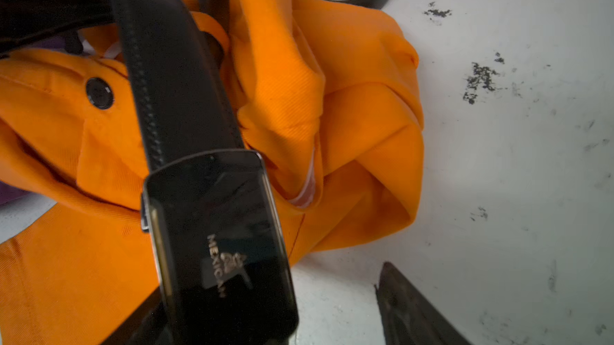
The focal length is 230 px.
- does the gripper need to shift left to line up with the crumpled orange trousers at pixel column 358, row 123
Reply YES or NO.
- NO.
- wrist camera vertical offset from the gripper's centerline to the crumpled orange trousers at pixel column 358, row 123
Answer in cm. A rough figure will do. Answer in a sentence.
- For the arm to point straight at the crumpled orange trousers at pixel column 358, row 123, its up/down shift in the gripper's own frame is 3 centimeters up.
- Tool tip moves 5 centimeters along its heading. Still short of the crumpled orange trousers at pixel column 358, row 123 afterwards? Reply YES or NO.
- YES.
